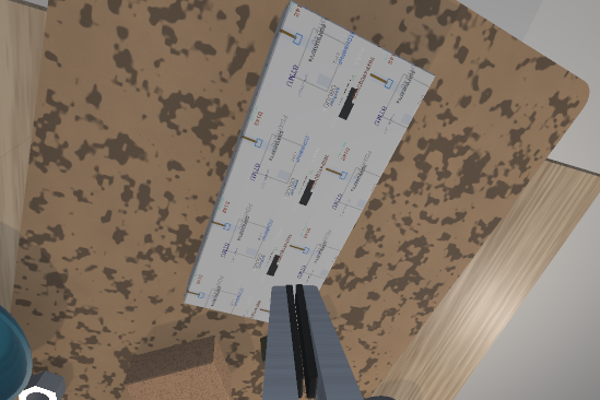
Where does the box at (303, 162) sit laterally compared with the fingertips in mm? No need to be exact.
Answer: Right 11 mm
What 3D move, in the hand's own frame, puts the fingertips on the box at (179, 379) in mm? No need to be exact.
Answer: Left 74 mm, down 134 mm, forward 62 mm
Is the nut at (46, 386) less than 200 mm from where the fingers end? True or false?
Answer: False
